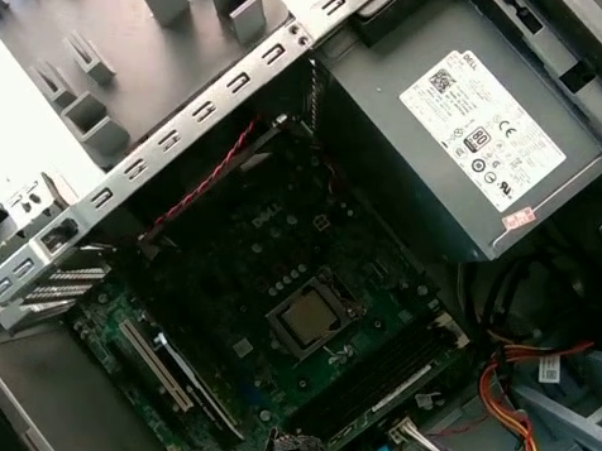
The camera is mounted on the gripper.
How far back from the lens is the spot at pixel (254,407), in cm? Approximately 38.5 cm
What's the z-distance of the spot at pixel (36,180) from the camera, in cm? Approximately 29.5 cm
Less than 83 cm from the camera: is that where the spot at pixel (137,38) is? Yes
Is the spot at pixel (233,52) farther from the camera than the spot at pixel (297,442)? Yes
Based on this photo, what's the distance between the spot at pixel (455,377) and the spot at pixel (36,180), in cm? Approximately 32.5 cm
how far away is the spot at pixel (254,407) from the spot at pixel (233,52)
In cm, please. Approximately 29.2 cm
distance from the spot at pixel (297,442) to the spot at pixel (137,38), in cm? Approximately 38.2 cm
